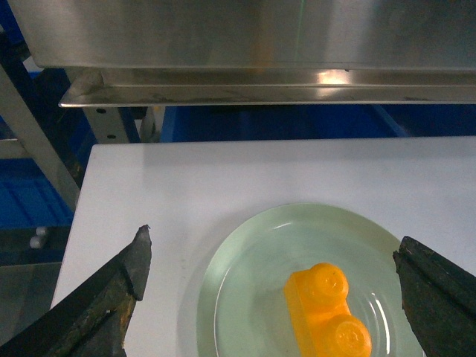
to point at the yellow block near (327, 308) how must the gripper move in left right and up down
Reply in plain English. Centering the claw on the yellow block near (327, 308) means moving it 4.1 cm to the right and 8.2 cm down.
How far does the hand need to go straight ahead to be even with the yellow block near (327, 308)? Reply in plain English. The gripper's remaining advance to be level with the yellow block near (327, 308) is 3.9 cm.
